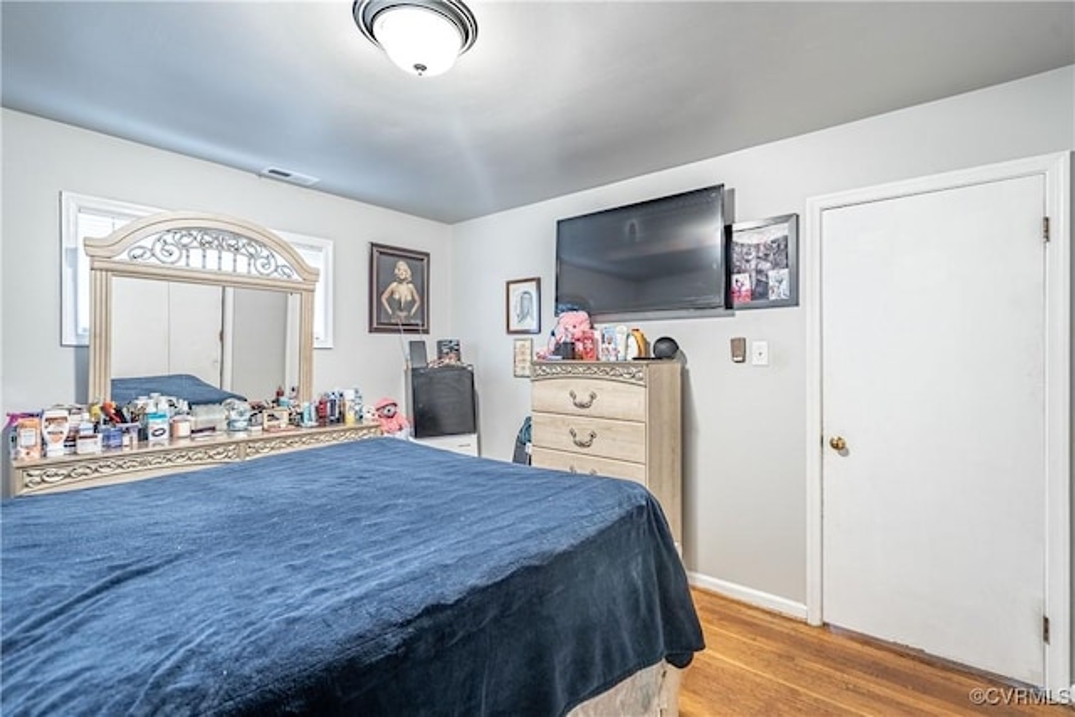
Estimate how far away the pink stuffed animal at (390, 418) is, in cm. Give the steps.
Opposite edges: (391, 398), (391, 436)
Physical size ≈ 25.8 cm
Size in the image = 436 − 398 = 38 px
Focal length ≈ 490 px
Depth = focal length × physical size ÷ size in the image = 490 × 25.8 ÷ 38 = 332.7 cm
